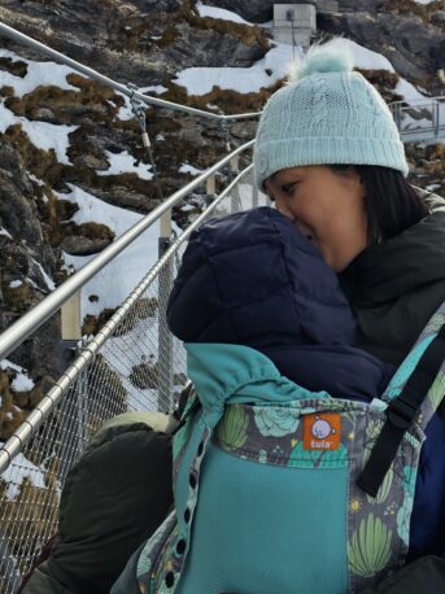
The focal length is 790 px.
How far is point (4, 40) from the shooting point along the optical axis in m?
18.0

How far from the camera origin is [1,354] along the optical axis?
6.93ft

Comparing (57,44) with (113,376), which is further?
(57,44)

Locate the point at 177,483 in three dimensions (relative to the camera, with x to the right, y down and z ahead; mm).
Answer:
(-68, 291, 1339)

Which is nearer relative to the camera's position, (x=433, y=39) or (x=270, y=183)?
(x=270, y=183)

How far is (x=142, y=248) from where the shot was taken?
10740mm

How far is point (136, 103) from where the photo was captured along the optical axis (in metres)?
7.59

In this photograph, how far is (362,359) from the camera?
3.94ft

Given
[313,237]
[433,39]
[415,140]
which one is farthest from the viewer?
[433,39]

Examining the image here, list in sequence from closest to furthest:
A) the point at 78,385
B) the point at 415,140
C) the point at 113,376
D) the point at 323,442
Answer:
1. the point at 323,442
2. the point at 78,385
3. the point at 113,376
4. the point at 415,140

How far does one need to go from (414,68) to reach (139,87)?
429 inches

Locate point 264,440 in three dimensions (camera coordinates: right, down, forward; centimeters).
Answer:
(6, 20, 118)

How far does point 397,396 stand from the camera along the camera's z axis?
1165 millimetres

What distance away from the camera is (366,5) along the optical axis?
2647 centimetres

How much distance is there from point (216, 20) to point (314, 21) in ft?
12.3

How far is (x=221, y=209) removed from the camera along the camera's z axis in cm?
617

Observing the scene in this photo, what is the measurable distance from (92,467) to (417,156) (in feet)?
68.4

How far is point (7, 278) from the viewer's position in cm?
1025

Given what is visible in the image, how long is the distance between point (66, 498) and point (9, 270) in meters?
8.95

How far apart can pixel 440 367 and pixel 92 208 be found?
14.5m

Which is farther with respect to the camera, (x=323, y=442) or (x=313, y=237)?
(x=313, y=237)

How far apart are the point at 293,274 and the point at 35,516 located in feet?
7.43

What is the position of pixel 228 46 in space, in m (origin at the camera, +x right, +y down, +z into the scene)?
(0.17, -7.34, 22.54)
